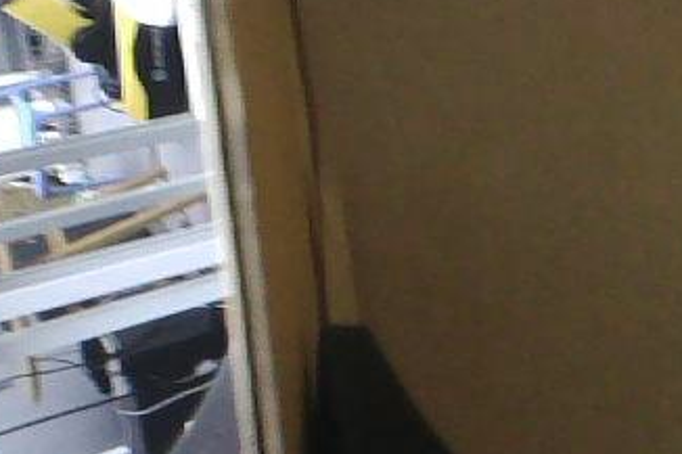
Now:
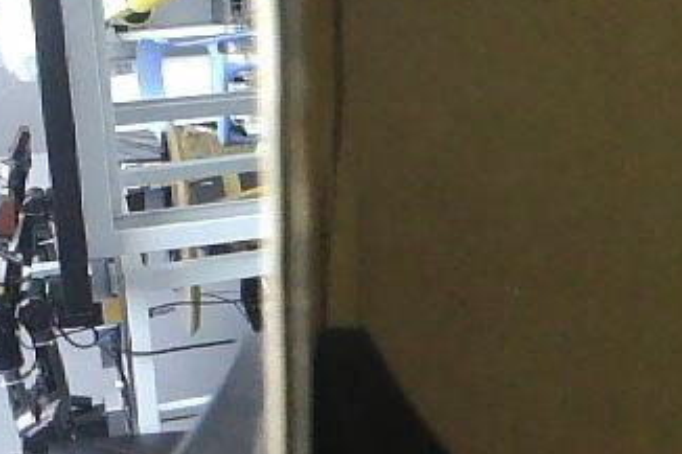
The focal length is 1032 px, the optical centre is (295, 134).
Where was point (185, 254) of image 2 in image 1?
[16, 324]
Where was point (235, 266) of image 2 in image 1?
[72, 329]
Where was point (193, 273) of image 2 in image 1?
[28, 342]
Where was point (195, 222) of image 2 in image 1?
[25, 288]
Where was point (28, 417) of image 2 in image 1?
out of view
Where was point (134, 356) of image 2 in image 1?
out of view
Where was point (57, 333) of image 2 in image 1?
out of view
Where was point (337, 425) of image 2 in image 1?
on the gripper
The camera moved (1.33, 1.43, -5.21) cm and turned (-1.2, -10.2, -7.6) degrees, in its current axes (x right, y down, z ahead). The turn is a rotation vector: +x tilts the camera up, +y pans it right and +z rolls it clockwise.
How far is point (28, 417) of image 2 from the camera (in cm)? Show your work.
In image 1: out of view, so can't triangulate
Depth ~ 206.8 cm
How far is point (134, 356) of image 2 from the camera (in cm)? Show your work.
In image 1: out of view, so can't triangulate
Depth ~ 184.9 cm
